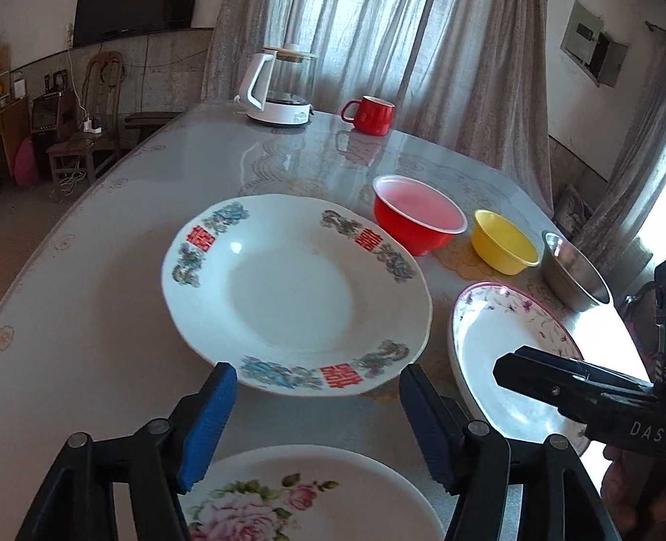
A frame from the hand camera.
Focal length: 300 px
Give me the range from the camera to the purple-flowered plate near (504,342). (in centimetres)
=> It's about 25.0 centimetres away.
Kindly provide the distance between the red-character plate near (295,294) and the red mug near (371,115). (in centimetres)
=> roughly 56.5 centimetres
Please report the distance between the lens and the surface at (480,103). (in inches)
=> It's roughly 57.0 inches from the lens.
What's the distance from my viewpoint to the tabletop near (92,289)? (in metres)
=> 0.187 metres from the camera.
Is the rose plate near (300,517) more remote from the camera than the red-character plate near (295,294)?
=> No
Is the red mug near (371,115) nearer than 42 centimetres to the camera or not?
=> No
